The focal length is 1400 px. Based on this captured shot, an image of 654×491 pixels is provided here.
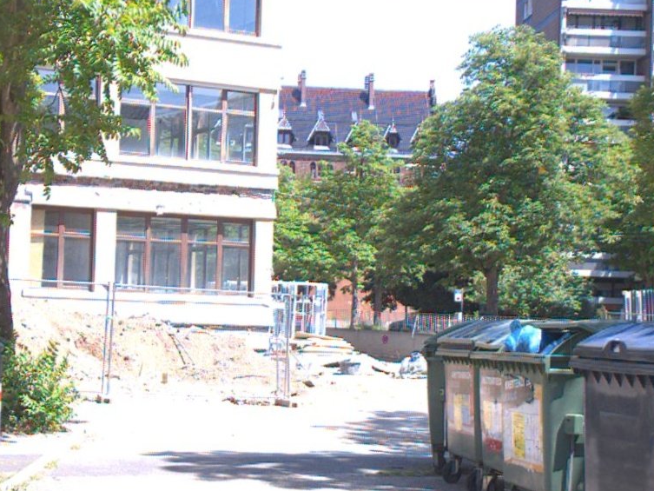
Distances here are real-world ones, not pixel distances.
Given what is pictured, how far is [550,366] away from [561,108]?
171 feet

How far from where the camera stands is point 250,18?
4963 centimetres

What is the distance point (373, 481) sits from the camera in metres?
13.8

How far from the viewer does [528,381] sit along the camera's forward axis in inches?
396

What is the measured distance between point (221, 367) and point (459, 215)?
23358 millimetres

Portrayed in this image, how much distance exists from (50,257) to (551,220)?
63.3ft

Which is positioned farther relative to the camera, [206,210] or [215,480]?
[206,210]

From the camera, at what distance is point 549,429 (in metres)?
9.64

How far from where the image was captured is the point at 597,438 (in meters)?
8.86

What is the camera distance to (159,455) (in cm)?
1559

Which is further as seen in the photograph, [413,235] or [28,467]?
[413,235]

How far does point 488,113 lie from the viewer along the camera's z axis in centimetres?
5681

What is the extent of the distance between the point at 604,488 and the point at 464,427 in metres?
4.33

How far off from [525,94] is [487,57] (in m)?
2.31

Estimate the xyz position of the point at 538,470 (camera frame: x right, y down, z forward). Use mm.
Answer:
(1452, 1482, 9805)

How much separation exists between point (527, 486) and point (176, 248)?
43.3m

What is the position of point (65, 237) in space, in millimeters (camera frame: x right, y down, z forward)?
(-8342, -252, 44266)

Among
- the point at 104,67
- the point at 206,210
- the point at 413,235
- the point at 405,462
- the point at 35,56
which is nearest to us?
the point at 104,67

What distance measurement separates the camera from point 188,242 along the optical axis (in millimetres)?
46573

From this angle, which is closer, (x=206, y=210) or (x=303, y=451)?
(x=303, y=451)

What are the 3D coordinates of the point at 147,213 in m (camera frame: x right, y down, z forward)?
(-5.88, -1.02, 45.71)

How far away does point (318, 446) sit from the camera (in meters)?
18.0

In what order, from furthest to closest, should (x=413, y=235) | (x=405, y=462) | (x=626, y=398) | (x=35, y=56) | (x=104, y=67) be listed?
(x=413, y=235)
(x=405, y=462)
(x=35, y=56)
(x=104, y=67)
(x=626, y=398)
